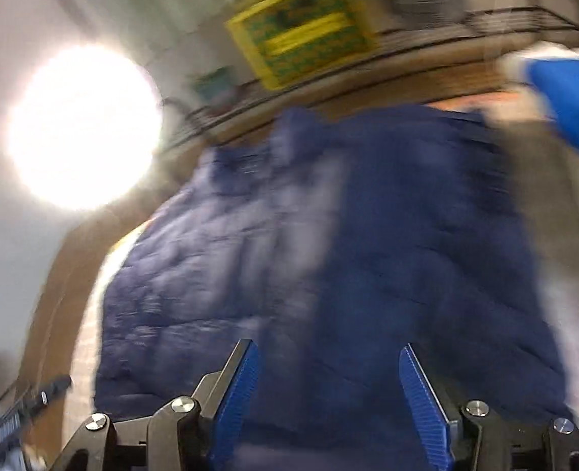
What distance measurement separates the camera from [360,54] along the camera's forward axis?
0.73 metres

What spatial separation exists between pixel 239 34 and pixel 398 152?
701 millimetres

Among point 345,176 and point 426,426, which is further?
point 345,176

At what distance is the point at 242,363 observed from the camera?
9.7 centimetres

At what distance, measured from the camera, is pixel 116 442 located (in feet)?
0.20

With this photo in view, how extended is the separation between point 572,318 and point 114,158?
76.7cm

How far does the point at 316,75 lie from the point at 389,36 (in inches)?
9.83

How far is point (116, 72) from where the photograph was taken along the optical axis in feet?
1.64

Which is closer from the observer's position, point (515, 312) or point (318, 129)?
point (515, 312)

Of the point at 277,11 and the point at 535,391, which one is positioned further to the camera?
the point at 277,11

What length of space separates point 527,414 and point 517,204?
0.17 m

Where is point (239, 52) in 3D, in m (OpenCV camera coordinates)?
(-0.177, -0.604, 0.903)

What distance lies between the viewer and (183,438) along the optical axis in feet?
0.21

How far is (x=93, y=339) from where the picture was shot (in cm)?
47.8

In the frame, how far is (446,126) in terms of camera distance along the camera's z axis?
26.0 cm

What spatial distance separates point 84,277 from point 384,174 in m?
1.80

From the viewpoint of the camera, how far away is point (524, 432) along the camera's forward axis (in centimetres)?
5.3

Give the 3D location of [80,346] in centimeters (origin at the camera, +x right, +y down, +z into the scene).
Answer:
(-43.3, 20.7, 50.4)

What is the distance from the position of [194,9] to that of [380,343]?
97.1 cm

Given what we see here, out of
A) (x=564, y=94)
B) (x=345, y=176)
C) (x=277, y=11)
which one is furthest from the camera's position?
(x=277, y=11)

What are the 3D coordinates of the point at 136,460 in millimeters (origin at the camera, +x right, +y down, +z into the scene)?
(-44, 59, 62)

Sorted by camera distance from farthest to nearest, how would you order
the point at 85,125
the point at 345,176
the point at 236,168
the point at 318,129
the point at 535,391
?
the point at 85,125
the point at 236,168
the point at 318,129
the point at 345,176
the point at 535,391

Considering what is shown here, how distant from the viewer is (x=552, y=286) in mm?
161
